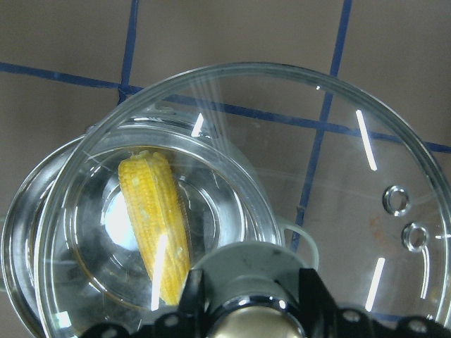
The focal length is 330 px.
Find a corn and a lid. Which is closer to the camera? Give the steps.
Corn: pixel (146, 181), depth ≈ 30.8 cm
Lid: pixel (235, 128), depth ≈ 39.9 cm
Depths: 30.8 < 39.9
Answer: corn
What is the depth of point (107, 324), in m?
0.104
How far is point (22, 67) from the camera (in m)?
0.377
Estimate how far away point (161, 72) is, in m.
0.384
